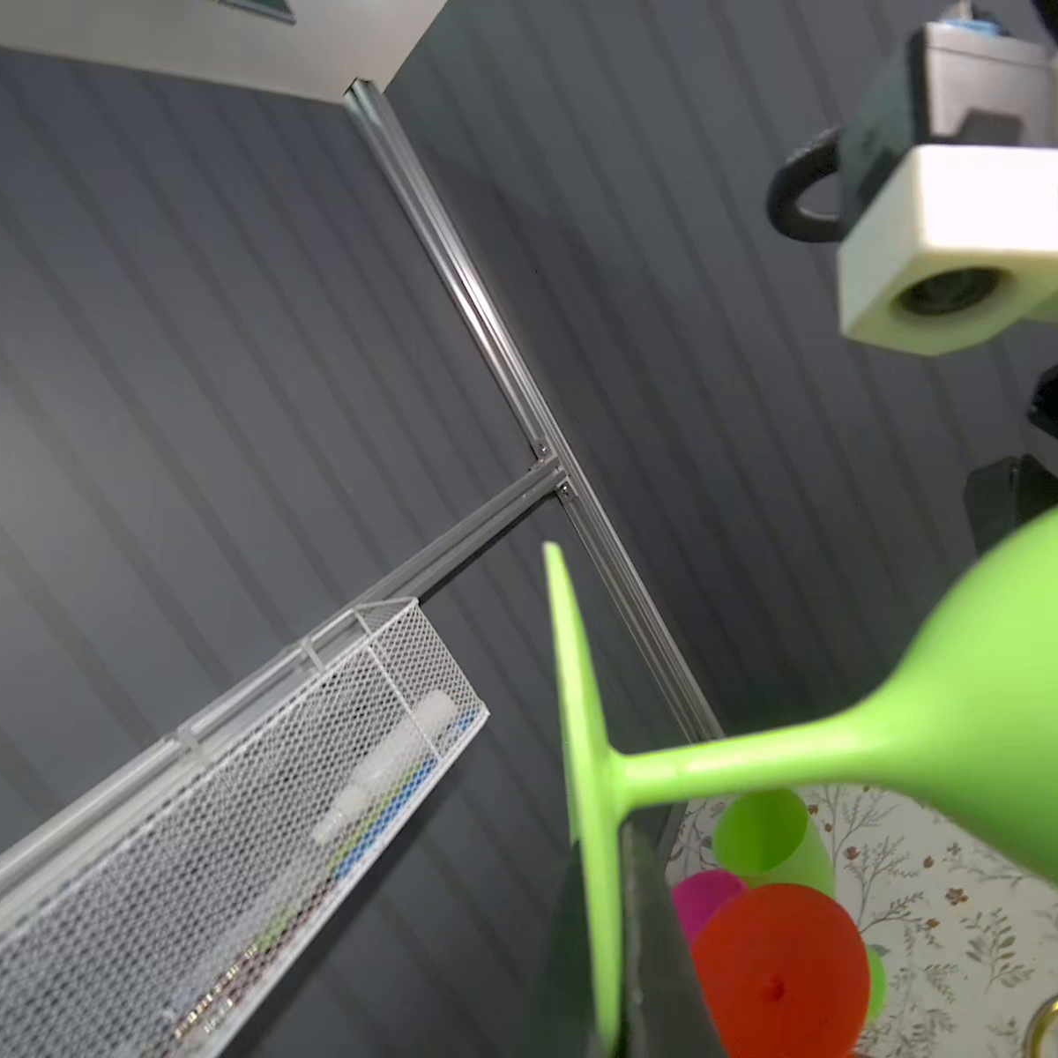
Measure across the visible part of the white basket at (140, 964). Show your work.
True span ≈ 10.7 cm
Edge pixels: (139, 824), (277, 978)
Span in pixels = √((277 - 139)² + (978 - 824)²) = 207 px
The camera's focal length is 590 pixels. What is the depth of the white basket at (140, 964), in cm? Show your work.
Depth = focal length × true span / span in pixels = 590 × 10.7 / 207 = 30.5 cm
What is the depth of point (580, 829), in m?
0.079
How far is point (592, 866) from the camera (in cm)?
7.0
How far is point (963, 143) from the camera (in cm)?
10.4
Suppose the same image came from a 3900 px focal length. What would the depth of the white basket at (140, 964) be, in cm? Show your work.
Depth = focal length × true span / span in pixels = 3900 × 10.7 / 207 = 201.6 cm
